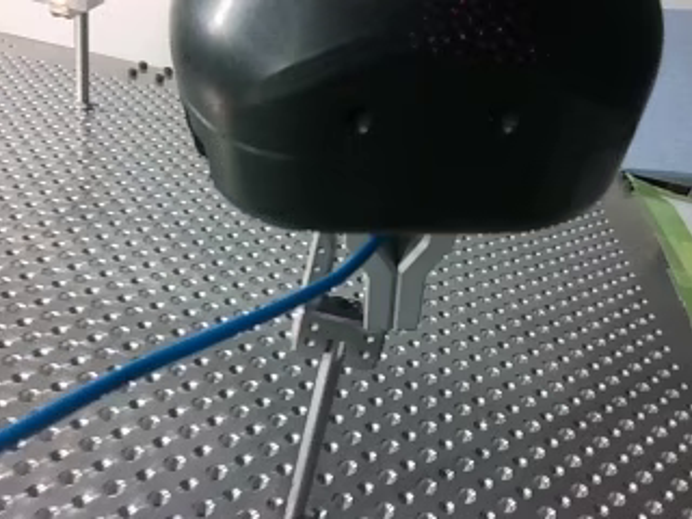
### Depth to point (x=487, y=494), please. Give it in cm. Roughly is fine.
Estimated at 32 cm.

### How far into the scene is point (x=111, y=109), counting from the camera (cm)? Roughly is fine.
I'd say 64 cm.

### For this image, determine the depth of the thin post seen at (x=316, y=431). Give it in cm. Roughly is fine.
I'd say 25 cm.

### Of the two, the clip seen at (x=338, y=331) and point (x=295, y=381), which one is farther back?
Point (x=295, y=381).

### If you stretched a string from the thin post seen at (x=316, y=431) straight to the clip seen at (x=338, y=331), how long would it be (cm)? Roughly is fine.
About 5 cm apart.

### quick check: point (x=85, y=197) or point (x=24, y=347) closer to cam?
Point (x=24, y=347) is nearer the lens.

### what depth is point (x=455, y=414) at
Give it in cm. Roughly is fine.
It's 37 cm away.

